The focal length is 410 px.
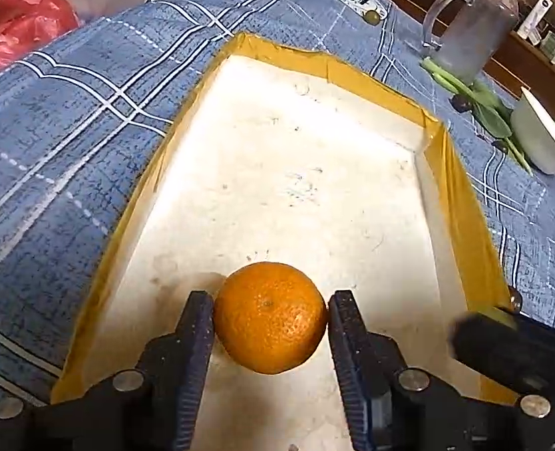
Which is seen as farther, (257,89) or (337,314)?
(257,89)

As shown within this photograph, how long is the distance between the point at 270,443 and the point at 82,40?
0.856 ft

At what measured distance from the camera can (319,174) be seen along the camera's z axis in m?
0.266

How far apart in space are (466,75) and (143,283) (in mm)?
541

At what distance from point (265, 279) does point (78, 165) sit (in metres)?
0.112

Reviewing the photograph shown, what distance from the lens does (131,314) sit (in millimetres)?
154

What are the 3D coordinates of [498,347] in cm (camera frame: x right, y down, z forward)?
(7.4, 4.3, 12.0)

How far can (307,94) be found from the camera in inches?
11.96

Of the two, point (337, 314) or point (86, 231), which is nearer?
point (337, 314)

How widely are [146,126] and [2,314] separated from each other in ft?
0.430

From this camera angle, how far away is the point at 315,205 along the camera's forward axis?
0.246 meters

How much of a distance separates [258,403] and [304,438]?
0.98 inches

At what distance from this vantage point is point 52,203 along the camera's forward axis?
0.505 feet

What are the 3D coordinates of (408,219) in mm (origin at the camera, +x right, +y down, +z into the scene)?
(93, -3, 281)

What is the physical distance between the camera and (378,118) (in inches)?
12.37

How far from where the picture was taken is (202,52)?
0.927 ft

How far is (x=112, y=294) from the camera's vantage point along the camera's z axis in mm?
151

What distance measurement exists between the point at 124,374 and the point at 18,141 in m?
0.139

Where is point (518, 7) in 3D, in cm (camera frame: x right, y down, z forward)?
(74.4, -65.0, 96.2)

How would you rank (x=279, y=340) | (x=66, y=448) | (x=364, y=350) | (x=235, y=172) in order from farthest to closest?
(x=235, y=172) > (x=279, y=340) > (x=364, y=350) > (x=66, y=448)

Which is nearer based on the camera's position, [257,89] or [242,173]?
[242,173]

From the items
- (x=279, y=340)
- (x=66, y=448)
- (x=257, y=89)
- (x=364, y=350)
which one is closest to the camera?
(x=66, y=448)

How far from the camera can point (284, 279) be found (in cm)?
12.1
